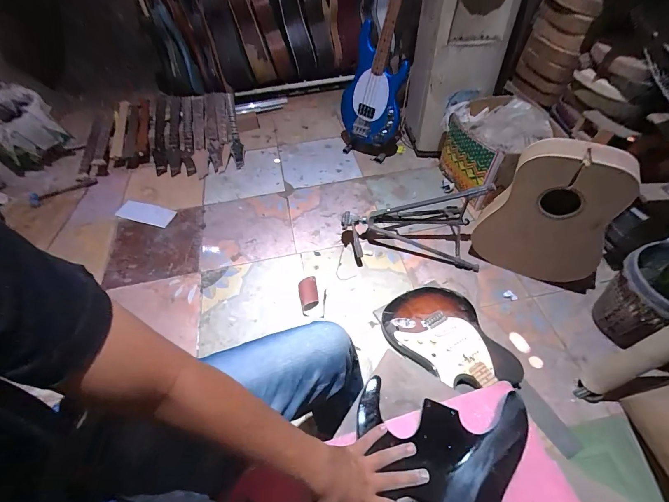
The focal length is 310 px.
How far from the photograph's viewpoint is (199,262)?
1.309 meters

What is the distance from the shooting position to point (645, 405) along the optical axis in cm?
83.4

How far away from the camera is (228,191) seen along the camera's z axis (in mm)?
1546

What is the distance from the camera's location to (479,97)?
137.3 cm

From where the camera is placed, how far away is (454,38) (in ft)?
4.076

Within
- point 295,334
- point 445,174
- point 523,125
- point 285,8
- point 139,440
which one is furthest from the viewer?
point 285,8

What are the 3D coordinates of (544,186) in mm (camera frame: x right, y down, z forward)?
(619, -189, 923)

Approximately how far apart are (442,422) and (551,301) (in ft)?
2.784

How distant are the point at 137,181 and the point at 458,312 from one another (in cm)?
163.2

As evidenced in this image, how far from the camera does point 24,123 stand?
60.42 inches

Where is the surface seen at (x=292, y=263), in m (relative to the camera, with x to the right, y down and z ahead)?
(-0.173, 0.054, 1.295)

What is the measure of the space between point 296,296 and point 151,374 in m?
0.895

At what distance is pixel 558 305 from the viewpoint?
43.07 inches

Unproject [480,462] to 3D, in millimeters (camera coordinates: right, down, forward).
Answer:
(218, 315, 466)

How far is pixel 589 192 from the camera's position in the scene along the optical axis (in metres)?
0.866

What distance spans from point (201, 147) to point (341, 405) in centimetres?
152.0

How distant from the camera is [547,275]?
3.712ft

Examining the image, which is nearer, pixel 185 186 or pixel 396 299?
pixel 396 299

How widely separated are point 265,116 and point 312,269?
4.164ft

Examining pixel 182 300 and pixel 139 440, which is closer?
pixel 139 440

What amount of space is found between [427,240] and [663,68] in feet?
2.919

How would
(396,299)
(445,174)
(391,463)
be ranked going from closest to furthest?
(391,463), (396,299), (445,174)

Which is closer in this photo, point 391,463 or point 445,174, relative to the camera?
point 391,463
